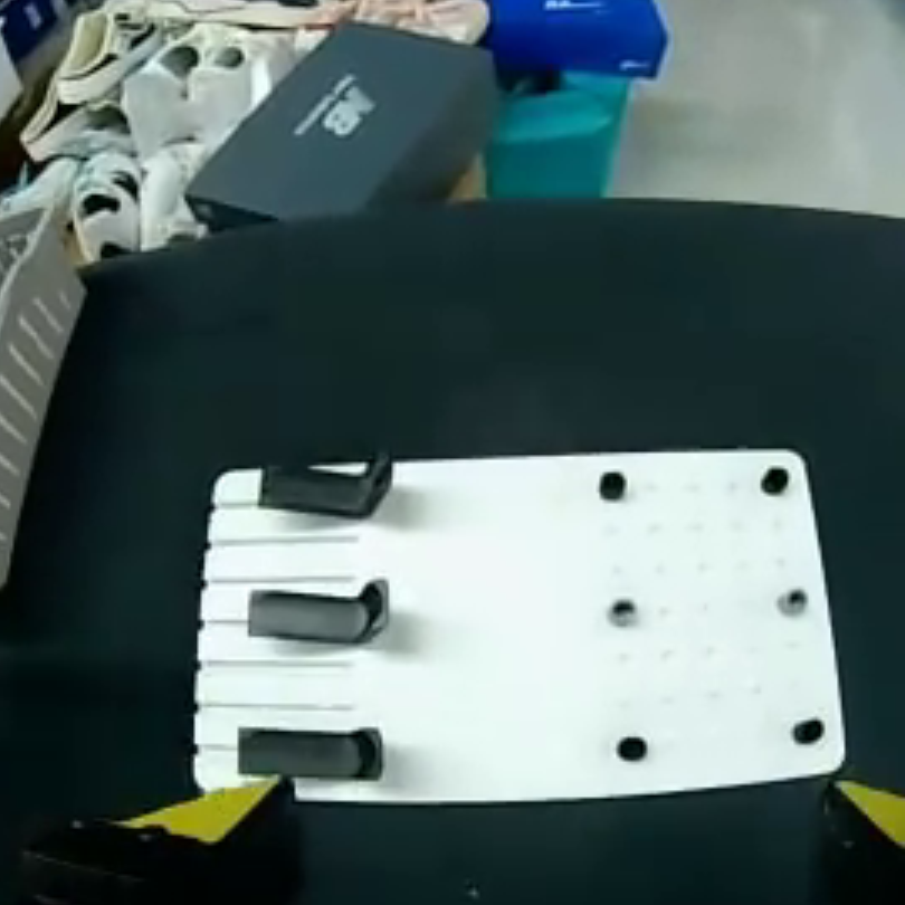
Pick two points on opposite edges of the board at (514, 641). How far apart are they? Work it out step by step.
Physical span ≈ 16.0 cm
Edge pixels: (507, 456), (521, 801)
Apparent span = sqrt((521 - 507)^2 + (801 - 456)^2) = 345 px
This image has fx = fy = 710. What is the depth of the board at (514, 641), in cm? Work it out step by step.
Distance from the camera = focal length * physical span / apparent span = 710 * 16.0 / 345 = 32.9 cm
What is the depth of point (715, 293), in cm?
38.9
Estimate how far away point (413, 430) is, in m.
0.354
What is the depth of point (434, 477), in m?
0.335
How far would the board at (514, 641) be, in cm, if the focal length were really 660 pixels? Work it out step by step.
Distance from the camera = focal length * physical span / apparent span = 660 * 16.0 / 345 = 30.6 cm
